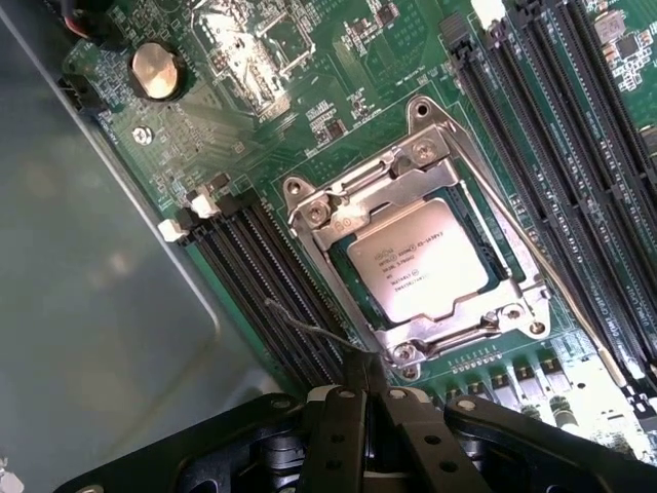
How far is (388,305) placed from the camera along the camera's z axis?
6.32 inches

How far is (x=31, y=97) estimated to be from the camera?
0.154 metres

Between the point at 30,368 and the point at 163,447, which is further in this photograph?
the point at 30,368

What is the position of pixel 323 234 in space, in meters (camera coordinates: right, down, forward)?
(-0.002, -0.006, 0.156)

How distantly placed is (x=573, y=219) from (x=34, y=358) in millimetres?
175

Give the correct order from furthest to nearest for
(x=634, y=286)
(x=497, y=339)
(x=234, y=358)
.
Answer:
(x=234, y=358)
(x=497, y=339)
(x=634, y=286)

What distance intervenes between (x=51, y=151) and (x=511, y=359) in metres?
0.198

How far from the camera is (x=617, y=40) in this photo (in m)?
0.119

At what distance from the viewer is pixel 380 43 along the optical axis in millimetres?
135

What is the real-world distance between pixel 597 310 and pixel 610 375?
0.030m

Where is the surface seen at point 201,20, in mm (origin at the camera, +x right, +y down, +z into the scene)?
(-46, -85, 147)

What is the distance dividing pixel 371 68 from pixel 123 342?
0.425ft

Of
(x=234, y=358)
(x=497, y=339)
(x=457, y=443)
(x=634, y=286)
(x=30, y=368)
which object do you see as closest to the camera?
(x=457, y=443)

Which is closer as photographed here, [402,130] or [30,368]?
[30,368]

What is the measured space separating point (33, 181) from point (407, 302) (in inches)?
5.62

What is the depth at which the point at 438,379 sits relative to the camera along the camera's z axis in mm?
175

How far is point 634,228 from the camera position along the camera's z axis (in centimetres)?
13.2

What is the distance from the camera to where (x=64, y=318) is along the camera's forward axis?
12.8 centimetres

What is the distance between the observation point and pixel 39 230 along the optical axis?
0.134 metres

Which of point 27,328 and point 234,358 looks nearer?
point 27,328

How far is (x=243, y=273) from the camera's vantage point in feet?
0.576

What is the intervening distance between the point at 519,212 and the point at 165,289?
0.142 m

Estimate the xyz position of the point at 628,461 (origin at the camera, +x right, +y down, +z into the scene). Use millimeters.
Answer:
(58, 40, 76)
